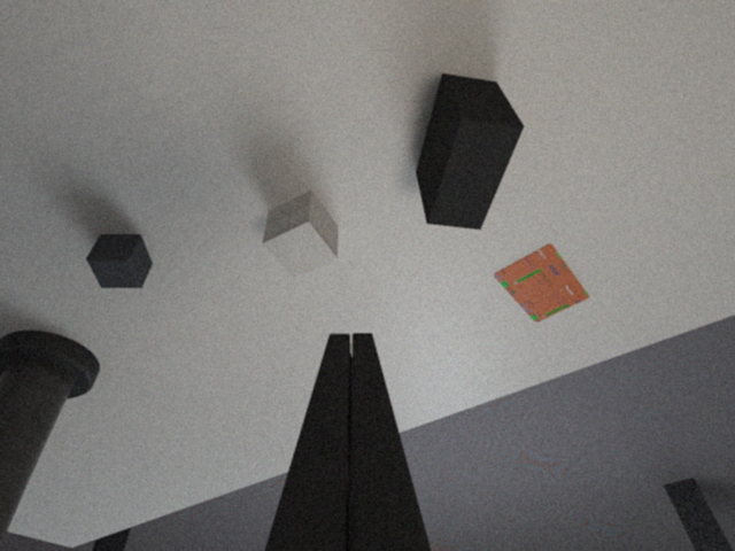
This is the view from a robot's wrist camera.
Between the surface at (364, 195) and the card at (542, 284), the one lying at greater depth is the card at (542, 284).
The estimated depth of the block at (301, 234) from the camera is 0.310 m.
In this image, the depth of the box at (465, 150) is roughly 0.245 m.
